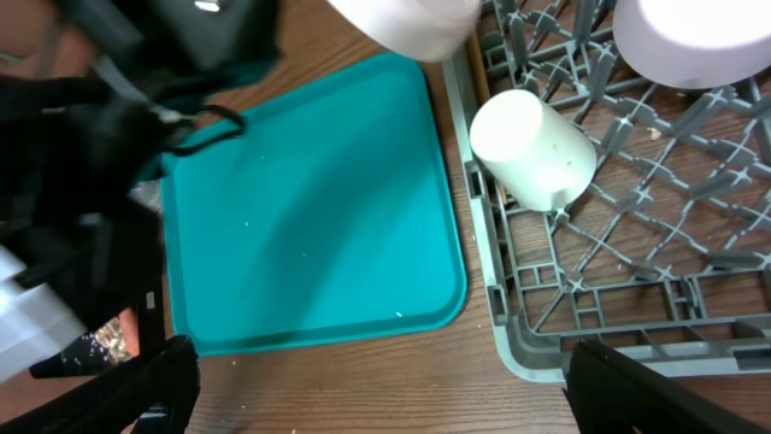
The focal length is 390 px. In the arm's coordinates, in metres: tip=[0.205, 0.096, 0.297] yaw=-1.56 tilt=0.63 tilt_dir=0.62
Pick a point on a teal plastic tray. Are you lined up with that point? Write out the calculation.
Teal plastic tray: pixel (315, 258)
Going straight down, the gripper lands at: (491, 284)
Gap right in the picture ~ -0.216 m
Gap up in the picture ~ 0.012 m
Picture right, in the arm's axes = (cos(yaw), sin(yaw)) = (cos(-1.56), sin(-1.56)) = (0.011, -1.000)
Picture up, in the arm's axes = (-sin(yaw), cos(yaw)) = (1.000, 0.011)
Move = gap right * picture right + gap up * picture up = -0.216 * (0.011, -1.000) + 0.012 * (1.000, 0.011) = (0.010, 0.216) m
Target = tip + move = (0.205, 0.096) + (0.010, 0.216) = (0.215, 0.312) m
Distance to move = sqrt(0.010**2 + 0.216**2) = 0.216 m
Lined up (within 0.02 m)? 0.216 >= 0.02, so no
